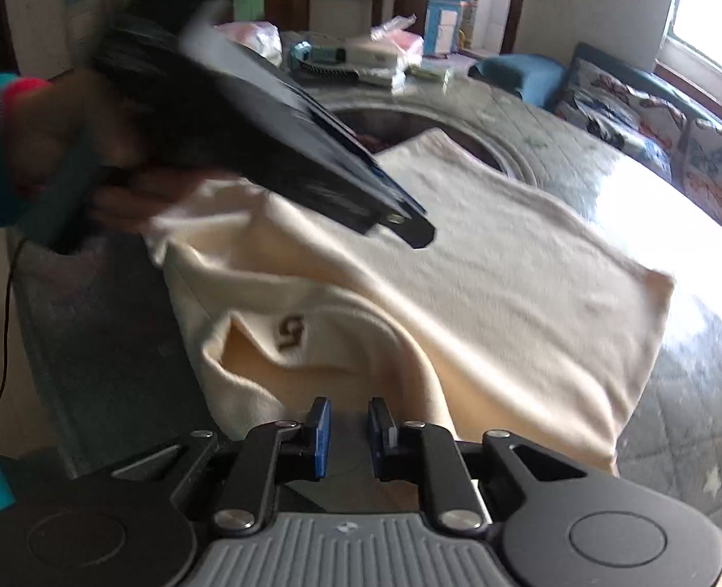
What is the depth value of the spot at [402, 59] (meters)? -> About 0.512 meters from the camera.
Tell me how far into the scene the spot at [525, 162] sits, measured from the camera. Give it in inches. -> 15.1 inches.
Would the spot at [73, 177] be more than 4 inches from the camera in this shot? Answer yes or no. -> Yes
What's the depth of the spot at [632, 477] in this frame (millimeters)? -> Maybe 160 millimeters.
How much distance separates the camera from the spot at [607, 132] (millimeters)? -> Roughly 1279 millimeters from the viewpoint.
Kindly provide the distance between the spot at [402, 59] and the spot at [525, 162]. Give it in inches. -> It's about 10.8 inches.
